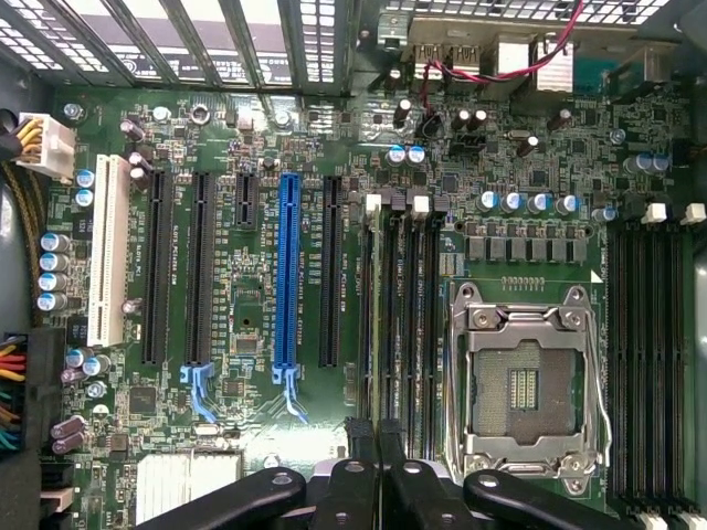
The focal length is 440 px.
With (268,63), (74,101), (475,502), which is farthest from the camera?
(74,101)

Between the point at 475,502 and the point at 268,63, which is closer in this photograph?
the point at 475,502

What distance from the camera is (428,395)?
0.212 metres

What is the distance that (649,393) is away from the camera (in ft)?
0.715

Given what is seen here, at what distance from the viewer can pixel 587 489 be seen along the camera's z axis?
21.6 centimetres

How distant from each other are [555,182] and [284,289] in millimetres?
148

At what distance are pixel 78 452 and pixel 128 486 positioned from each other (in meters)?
0.029

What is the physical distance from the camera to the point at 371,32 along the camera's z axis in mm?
195

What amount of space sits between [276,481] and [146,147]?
0.179 metres

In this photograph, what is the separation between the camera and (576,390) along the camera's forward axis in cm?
21.6

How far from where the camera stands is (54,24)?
0.164 meters

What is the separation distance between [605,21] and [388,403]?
0.197 m

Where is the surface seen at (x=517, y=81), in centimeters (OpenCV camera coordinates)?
(7.7, -8.8, 20.2)

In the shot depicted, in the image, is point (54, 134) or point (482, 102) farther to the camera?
point (482, 102)

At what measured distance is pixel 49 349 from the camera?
0.192 meters

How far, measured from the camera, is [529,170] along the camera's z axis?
0.728 feet

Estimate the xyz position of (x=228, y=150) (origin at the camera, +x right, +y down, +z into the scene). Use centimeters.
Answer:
(-6.1, -5.9, 21.4)
